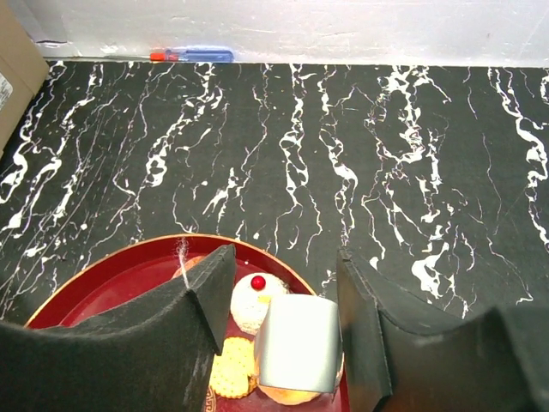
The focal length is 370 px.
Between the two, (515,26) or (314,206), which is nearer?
(314,206)

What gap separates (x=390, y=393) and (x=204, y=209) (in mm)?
364

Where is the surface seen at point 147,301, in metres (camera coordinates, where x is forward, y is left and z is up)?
(0.090, 0.030, -0.023)

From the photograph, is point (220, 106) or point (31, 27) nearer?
point (220, 106)

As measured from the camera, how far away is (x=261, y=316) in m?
0.319

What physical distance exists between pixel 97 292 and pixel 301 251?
20.3 cm

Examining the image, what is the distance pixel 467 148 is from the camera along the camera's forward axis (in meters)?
0.415

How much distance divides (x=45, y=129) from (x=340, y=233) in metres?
0.395

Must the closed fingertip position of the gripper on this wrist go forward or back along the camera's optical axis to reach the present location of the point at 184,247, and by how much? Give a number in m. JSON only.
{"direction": "forward", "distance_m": 0.224}

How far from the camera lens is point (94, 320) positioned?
0.078 meters

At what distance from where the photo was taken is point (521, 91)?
44.6cm

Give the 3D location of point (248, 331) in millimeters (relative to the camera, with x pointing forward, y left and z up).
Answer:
(330, 23, -111)

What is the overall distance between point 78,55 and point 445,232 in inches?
21.79

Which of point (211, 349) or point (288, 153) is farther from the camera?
point (288, 153)

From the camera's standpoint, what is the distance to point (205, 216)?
1.335 ft

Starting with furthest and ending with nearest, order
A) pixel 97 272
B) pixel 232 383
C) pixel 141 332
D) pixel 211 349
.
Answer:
pixel 97 272
pixel 232 383
pixel 211 349
pixel 141 332

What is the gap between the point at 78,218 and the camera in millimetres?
423

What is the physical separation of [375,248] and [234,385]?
182 mm

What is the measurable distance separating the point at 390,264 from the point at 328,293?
0.068 meters

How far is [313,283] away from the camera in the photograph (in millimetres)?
358

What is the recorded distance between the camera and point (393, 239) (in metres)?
0.372

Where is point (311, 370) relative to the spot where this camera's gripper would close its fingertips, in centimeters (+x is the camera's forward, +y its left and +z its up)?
(-3.9, -0.8, -3.0)

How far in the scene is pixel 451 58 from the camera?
1.569ft

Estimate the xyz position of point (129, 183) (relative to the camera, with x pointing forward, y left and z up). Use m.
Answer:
(0.439, 0.165, 0.026)

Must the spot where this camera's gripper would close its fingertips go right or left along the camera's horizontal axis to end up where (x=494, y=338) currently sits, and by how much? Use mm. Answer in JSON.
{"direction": "right", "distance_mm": 16}

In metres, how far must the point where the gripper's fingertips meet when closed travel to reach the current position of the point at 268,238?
0.238

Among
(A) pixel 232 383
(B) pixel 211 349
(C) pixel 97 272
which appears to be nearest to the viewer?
(B) pixel 211 349
